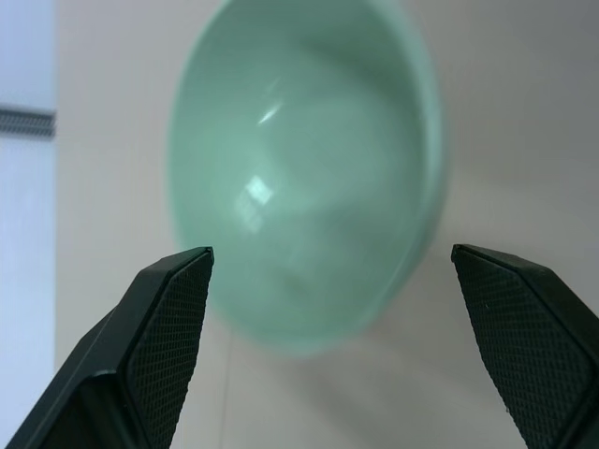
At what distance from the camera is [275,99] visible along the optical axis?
0.158m

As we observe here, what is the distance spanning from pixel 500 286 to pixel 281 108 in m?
0.114

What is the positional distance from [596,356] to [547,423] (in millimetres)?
19

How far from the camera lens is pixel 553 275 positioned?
72mm

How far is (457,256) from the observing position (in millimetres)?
100

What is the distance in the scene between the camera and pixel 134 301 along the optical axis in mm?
66

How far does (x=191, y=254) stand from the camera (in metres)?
0.091

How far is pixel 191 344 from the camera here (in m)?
0.083

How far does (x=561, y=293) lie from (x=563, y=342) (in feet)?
0.033

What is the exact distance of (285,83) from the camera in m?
0.152

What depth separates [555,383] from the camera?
6.4 centimetres

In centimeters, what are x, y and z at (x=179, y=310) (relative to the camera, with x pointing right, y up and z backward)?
(-2.5, -1.7, -7.5)

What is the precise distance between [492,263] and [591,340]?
0.087ft

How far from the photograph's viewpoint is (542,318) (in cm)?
6.7

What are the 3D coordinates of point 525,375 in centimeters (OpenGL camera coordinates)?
(4.4, -3.0, -7.2)

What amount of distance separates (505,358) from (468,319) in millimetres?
13

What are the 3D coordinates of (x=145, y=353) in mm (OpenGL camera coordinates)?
(-26, -22, -63)
